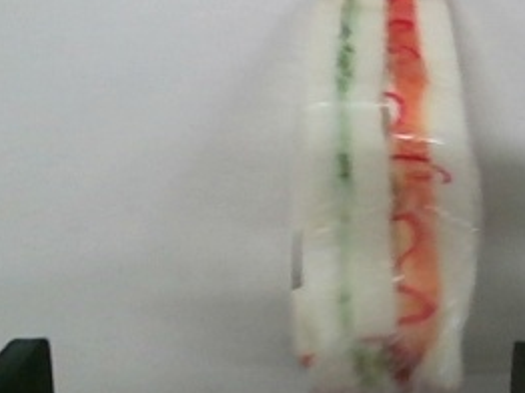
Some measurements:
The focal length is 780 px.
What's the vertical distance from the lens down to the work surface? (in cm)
29.0 cm
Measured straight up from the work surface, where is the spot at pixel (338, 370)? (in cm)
8.1 cm
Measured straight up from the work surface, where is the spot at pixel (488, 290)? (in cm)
0.0 cm
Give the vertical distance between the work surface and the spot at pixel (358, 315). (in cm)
8.0 cm
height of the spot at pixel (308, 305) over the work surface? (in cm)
7.8 cm
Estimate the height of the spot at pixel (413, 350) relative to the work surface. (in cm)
8.1 cm
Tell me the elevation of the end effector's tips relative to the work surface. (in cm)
13.5 cm
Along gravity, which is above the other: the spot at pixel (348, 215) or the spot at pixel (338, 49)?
the spot at pixel (348, 215)
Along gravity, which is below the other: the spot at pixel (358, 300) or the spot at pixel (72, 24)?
the spot at pixel (72, 24)
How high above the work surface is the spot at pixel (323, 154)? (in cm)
6.7 cm
